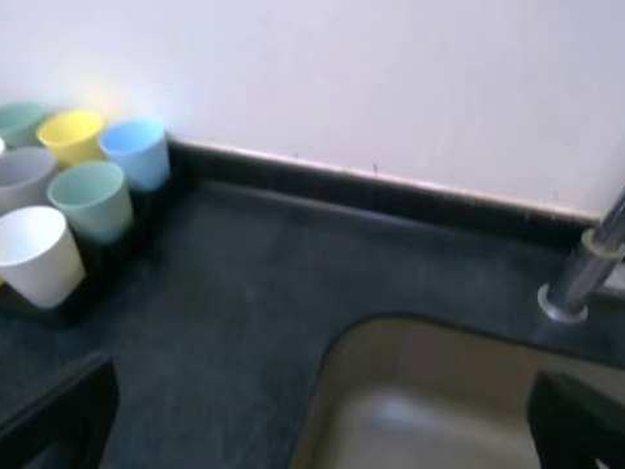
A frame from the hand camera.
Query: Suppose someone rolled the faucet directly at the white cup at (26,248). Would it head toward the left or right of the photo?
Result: left
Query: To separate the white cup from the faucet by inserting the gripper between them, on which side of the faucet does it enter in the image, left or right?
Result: left
